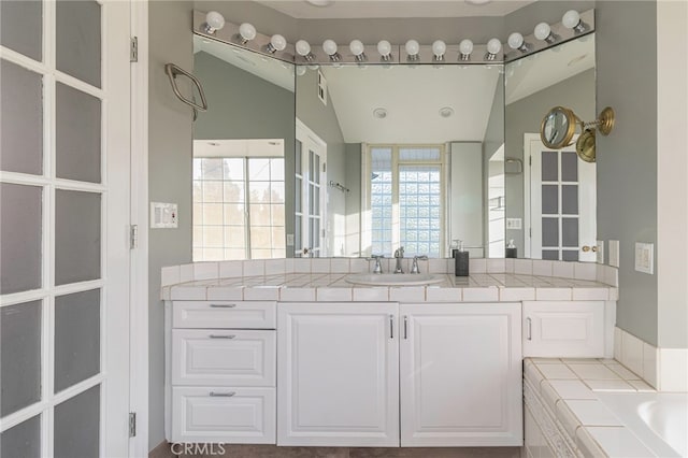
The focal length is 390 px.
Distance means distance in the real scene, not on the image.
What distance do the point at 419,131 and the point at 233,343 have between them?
1.52 metres

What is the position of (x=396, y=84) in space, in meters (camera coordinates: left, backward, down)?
(-0.31, -2.29, -0.85)

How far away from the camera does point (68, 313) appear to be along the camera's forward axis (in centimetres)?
134

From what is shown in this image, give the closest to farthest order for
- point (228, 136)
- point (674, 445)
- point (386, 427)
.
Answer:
point (674, 445)
point (386, 427)
point (228, 136)

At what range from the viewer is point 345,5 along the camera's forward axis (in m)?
2.18

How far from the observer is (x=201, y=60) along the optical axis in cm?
201

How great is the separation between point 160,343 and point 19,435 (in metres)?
0.58

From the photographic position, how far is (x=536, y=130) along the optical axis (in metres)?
2.14

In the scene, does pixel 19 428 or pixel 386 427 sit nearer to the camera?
pixel 19 428

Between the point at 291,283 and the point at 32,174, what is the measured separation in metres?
1.05

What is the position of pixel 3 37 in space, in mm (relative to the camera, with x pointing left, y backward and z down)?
(974, -1110, -549)

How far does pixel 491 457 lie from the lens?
1751 millimetres

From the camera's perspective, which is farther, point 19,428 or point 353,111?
point 353,111

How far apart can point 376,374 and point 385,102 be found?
4.98ft

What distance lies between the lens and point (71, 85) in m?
1.34

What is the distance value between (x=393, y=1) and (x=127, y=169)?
1643mm

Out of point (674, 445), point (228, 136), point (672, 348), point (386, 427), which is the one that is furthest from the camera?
point (228, 136)

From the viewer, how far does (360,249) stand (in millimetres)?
2287

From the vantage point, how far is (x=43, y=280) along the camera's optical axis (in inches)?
49.0

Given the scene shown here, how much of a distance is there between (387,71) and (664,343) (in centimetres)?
183

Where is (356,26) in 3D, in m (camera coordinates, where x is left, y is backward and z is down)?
(-0.07, -2.27, -1.19)

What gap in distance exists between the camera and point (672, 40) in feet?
4.36

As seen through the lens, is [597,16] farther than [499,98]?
No
